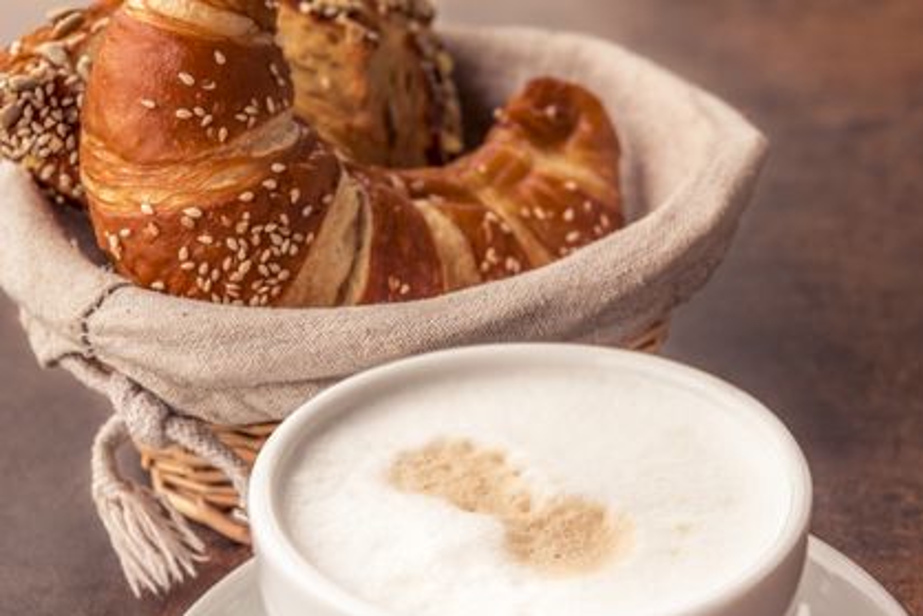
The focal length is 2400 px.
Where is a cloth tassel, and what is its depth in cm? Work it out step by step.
Position in the image: (140, 522)
Endpoints: (98, 433), (173, 583)
Size in the image = √((173 - 98)² + (583 - 433)²) = 168 px
Actual size ≈ 4.0 cm
Distance = focal length × actual size / size in the image = 2400 × 4.0 / 168 = 57.1 cm
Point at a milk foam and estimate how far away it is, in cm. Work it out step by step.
Position in the image: (555, 453)
Endpoints: (281, 506), (784, 493)
Size in the image = √((784 - 281)² + (506 - 493)²) = 503 px
Actual size ≈ 9.6 cm
Distance = focal length × actual size / size in the image = 2400 × 9.6 / 503 = 45.8 cm
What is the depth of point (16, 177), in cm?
58.8
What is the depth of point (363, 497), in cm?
45.8
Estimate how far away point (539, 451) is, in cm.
47.2
